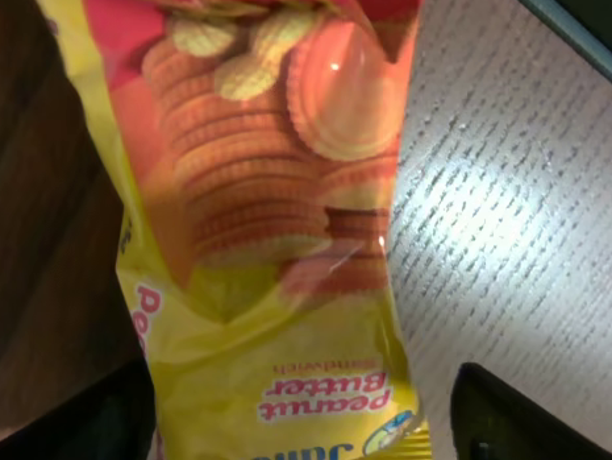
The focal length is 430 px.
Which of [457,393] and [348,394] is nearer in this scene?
[348,394]

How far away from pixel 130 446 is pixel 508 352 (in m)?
0.098

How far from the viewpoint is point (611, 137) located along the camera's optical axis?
10.3 centimetres

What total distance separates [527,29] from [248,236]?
0.073 m

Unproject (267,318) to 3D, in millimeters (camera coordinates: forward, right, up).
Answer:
(67, -6, -14)

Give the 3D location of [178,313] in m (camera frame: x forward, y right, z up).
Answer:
(0.067, -0.020, -0.013)

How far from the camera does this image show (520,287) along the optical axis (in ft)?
0.369

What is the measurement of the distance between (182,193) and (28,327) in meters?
0.051

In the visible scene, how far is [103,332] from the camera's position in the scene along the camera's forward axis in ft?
0.295

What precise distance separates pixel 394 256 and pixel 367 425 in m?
0.040

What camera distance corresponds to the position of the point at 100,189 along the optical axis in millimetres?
80

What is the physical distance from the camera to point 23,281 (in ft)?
0.271

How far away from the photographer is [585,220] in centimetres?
11.0

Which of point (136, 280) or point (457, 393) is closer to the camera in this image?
point (136, 280)

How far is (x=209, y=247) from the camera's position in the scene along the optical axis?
0.065m

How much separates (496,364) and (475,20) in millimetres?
89

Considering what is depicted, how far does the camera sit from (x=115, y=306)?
89 mm

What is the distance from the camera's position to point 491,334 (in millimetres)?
115

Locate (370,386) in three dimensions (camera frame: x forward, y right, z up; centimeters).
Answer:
(7.2, 1.1, -2.6)

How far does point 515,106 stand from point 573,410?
0.101 m

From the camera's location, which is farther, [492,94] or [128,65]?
[492,94]
